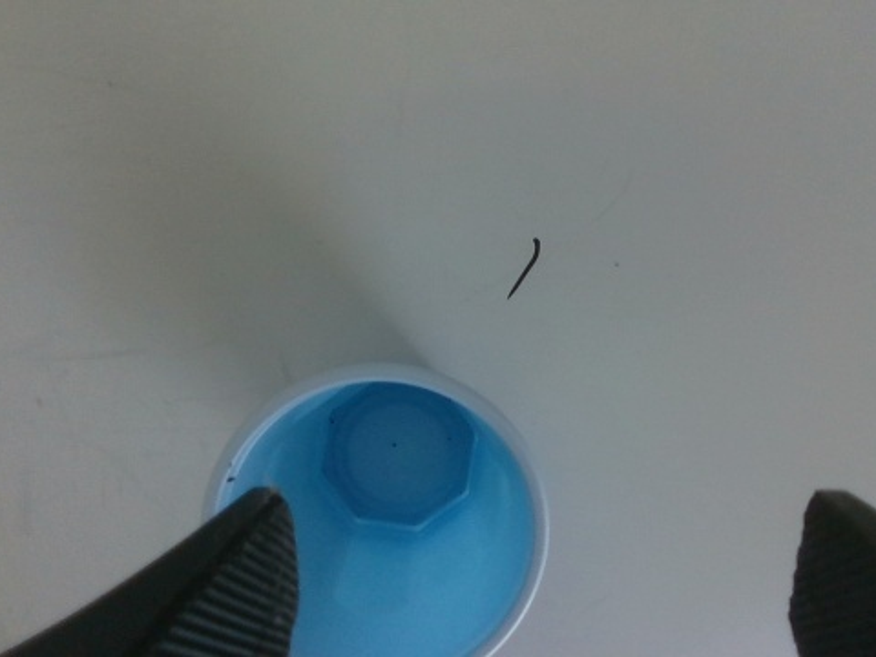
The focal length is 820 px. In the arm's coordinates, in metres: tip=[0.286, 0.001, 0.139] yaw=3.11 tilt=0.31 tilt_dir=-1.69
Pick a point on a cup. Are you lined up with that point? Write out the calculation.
Cup: pixel (398, 508)
Where the gripper would land: (513, 409)
Offset right in the image ≈ -0.034 m
Offset up in the image ≈ -0.028 m
Image right, in the arm's axes = (cos(yaw), sin(yaw)) = (cos(3.11), sin(3.11)) = (-1.000, 0.032)
Image up, in the arm's axes = (-sin(yaw), cos(yaw)) = (-0.032, -1.000)
Move = offset right * image right + offset up * image up = -0.034 * (-1.000, 0.032) + (-0.028) * (-0.032, -1.000) = (0.035, 0.027) m
Target = tip + move = (0.286, 0.001) + (0.035, 0.027) = (0.321, 0.028) m
Length of the move = sqrt(0.035^2 + 0.027^2) = 0.044 m
Lined up (within 0.02 m)? 0.044 >= 0.02, so no
